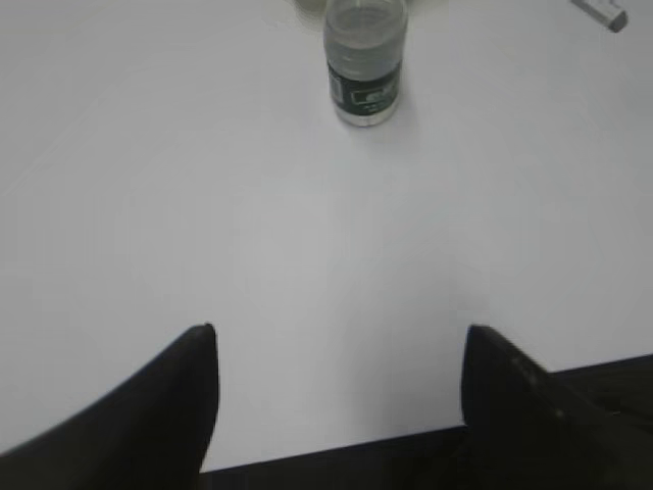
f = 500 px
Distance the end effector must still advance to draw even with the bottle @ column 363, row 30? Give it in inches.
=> 9.9 inches
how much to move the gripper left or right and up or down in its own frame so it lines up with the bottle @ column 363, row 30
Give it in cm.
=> 2.0 centimeters right, 7.5 centimeters up
